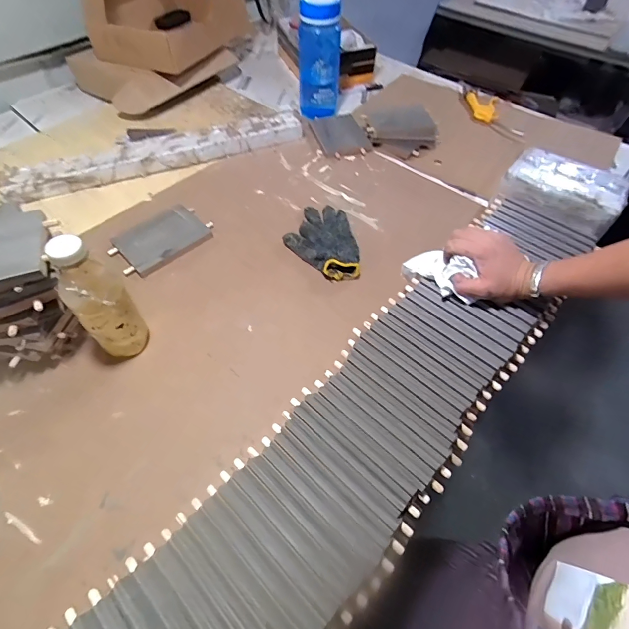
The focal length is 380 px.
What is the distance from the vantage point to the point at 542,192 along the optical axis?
722 mm

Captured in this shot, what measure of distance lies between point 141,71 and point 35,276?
0.775 m

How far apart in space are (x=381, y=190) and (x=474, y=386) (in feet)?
1.758

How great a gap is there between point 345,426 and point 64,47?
128.3 cm

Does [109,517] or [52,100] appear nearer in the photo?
[109,517]

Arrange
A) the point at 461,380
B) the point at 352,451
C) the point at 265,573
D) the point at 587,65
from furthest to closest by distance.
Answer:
the point at 587,65 → the point at 461,380 → the point at 352,451 → the point at 265,573

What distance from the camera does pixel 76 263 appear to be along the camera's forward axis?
0.438 m

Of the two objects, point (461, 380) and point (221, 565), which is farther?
point (461, 380)

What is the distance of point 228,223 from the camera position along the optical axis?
76.4 cm

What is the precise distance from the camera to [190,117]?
3.315 feet

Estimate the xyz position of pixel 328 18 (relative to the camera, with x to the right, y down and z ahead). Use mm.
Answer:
(33, -693, 879)

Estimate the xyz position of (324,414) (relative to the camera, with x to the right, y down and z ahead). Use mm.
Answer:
(11, 117, 437)

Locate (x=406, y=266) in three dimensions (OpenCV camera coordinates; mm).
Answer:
(143, -74, 587)

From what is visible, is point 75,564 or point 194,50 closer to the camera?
point 75,564

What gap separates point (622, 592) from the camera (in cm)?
21.2

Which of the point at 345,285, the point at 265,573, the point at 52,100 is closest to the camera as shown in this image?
the point at 265,573

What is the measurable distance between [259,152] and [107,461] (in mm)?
733

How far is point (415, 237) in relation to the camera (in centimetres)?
71.3

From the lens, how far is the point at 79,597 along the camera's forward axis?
16.10 inches

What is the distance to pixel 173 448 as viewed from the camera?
20.38 inches

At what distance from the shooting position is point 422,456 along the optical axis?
0.407 meters

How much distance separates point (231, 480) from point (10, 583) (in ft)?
0.950

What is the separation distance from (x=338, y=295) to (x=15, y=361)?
493mm
